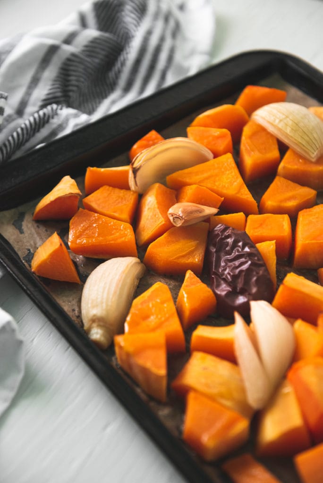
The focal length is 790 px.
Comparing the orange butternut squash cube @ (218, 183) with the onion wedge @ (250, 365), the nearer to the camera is the onion wedge.
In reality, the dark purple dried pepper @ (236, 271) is 33 mm wide.
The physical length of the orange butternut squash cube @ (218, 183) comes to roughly 60 mm.
